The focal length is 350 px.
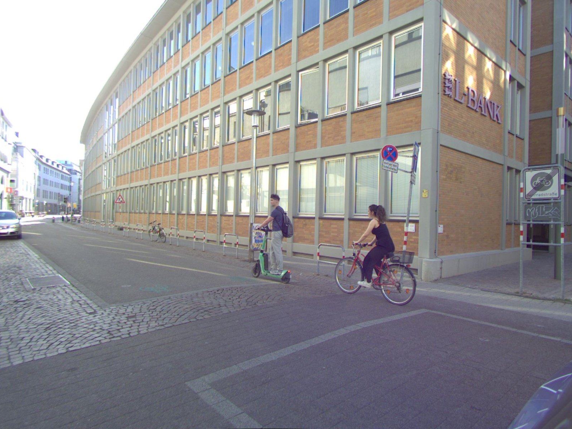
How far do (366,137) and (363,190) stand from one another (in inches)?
60.8

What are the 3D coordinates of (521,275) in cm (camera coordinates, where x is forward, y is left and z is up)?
(989, -630, -158)

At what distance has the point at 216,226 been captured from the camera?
1713 centimetres

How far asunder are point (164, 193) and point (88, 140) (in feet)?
121

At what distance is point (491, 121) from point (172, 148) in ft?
55.5

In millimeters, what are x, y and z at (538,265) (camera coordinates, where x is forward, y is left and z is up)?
(12033, -8210, -1600)

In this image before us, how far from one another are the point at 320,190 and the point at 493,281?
5572mm

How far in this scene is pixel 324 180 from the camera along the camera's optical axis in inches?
479

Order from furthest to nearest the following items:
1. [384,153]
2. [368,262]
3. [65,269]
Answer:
[65,269] → [384,153] → [368,262]

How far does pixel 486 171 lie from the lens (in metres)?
11.7

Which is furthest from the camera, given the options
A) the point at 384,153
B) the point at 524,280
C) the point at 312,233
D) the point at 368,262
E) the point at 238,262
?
the point at 312,233

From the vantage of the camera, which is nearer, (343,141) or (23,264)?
(23,264)

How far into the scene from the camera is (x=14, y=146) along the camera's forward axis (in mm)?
73130

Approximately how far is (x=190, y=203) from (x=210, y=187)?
2533 millimetres

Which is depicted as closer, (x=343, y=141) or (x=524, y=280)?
(x=524, y=280)

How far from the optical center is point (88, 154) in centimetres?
5105

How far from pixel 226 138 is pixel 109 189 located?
23.0 m

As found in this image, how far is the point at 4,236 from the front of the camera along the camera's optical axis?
18.1m

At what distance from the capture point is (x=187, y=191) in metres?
19.7

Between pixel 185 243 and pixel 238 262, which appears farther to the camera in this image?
pixel 185 243

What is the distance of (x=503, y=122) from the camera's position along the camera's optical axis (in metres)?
12.7

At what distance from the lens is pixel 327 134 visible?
11938 mm

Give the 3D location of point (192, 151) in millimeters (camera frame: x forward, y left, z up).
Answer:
(19507, 5219, 3367)
